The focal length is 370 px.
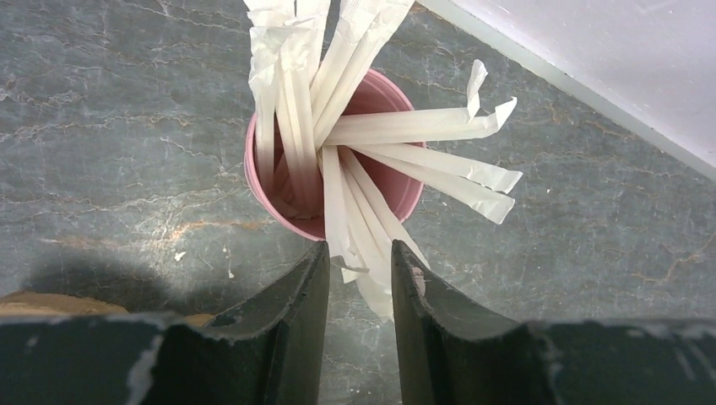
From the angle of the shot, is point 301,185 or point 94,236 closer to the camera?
point 301,185

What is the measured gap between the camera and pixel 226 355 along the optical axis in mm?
43

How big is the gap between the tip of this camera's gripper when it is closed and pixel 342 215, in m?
0.037

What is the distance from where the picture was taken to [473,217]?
0.420 m

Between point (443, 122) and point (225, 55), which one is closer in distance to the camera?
point (443, 122)

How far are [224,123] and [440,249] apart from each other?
0.846 ft

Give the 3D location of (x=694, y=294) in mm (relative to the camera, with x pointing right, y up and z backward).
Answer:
(514, -142, -562)

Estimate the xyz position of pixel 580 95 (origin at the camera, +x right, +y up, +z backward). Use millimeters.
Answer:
(275, 137, -461)

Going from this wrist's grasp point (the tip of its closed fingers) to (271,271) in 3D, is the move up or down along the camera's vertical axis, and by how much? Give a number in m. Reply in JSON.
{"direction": "down", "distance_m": 0.046}

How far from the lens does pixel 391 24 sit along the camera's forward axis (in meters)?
0.164

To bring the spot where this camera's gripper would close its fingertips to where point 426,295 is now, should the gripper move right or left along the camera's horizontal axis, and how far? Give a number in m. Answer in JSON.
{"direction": "right", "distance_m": 0.017}

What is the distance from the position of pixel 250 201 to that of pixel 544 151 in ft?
1.151

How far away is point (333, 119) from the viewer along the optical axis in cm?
23.0

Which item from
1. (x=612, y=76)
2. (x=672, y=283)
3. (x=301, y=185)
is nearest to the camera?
(x=301, y=185)

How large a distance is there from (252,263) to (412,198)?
0.190 metres

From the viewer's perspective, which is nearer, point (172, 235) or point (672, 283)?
point (172, 235)

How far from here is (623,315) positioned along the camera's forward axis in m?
0.513

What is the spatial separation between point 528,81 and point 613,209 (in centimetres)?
21.9

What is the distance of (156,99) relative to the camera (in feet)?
1.016

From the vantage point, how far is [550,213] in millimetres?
457

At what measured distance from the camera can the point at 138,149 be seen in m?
0.308

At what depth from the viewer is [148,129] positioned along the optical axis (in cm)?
30.9

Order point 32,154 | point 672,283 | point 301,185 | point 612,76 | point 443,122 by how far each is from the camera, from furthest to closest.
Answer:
point 672,283 > point 612,76 > point 32,154 > point 301,185 > point 443,122

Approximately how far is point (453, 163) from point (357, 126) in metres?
0.077

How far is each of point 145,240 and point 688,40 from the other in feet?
1.786

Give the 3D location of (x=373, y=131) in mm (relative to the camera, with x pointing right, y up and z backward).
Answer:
(6, 45, -229)

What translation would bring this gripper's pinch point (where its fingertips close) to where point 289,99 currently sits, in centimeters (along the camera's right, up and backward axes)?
(-3.6, 7.1, -3.5)
